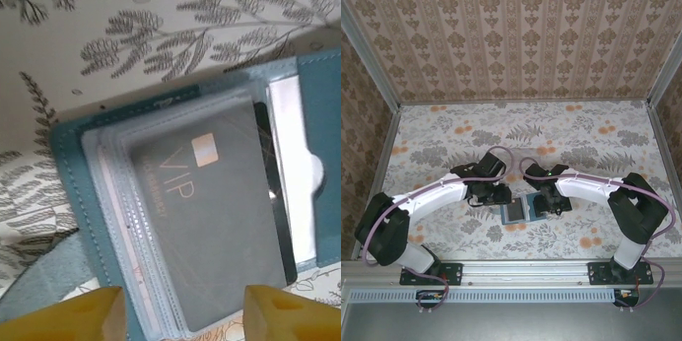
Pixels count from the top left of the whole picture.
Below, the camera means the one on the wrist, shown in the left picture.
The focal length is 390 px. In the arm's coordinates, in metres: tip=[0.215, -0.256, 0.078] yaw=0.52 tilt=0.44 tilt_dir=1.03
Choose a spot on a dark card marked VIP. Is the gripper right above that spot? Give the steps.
Dark card marked VIP: at (203, 210)
Spot straight below the gripper: (127, 222)
Gap right in the image: about 0.030 m
Gap up in the image: about 0.000 m
Image right, in the arm's axes = (cos(yaw), sin(yaw)) = (cos(0.52), sin(0.52)) = (0.868, 0.497)
Image up, in the arm's axes = (-sin(yaw), cos(yaw)) = (-0.497, 0.868)
Move = gap right * image right + gap up * image up = 0.030 * (0.868, 0.497) + 0.000 * (-0.497, 0.868) = (0.026, 0.015) m
New position = tip + move = (0.215, -0.256) + (0.026, 0.015) = (0.241, -0.241) m
Distance to move = sqrt(0.026^2 + 0.015^2) = 0.030 m
Lined up (within 0.02 m)? 0.030 >= 0.02, so no
